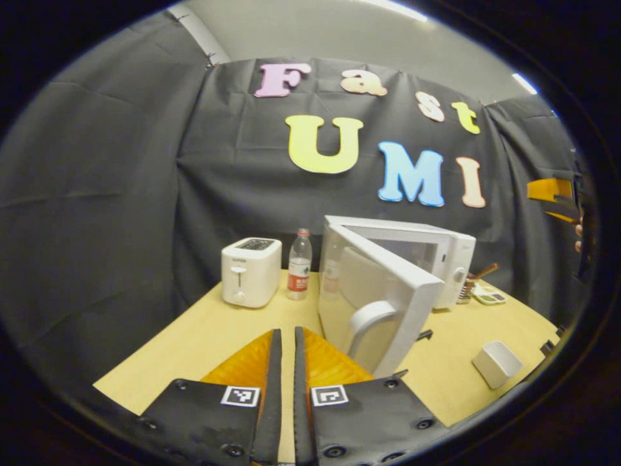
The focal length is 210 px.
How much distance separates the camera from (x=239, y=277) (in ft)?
1.646

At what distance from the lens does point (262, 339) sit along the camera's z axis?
0.116 meters

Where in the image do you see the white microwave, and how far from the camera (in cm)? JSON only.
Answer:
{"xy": [449, 255], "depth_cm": 50.6}

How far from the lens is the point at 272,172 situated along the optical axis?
84.1 centimetres

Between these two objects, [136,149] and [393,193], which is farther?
[393,193]

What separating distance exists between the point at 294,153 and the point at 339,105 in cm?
39.1

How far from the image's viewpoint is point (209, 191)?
824 millimetres

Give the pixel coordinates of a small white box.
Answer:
(496, 364)

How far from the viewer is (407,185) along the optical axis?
2.906 ft

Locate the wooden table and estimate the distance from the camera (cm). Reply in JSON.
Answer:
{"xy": [210, 330], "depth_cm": 39.0}

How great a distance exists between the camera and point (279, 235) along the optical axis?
87.2 centimetres

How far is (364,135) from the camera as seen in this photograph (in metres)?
0.856

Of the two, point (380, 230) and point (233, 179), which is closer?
point (380, 230)

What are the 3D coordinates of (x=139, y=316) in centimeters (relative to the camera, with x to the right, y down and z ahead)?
(-65.5, 37.2, 53.5)

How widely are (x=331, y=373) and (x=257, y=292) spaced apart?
47.8 cm

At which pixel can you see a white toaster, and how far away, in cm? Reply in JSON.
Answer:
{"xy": [251, 272], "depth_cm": 50.2}

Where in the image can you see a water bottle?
[299,264]

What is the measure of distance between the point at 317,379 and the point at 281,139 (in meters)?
0.948

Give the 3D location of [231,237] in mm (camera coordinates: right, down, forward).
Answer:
(-348, 21, 870)

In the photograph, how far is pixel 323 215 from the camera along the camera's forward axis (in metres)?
0.877

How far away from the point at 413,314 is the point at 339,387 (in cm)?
10.7
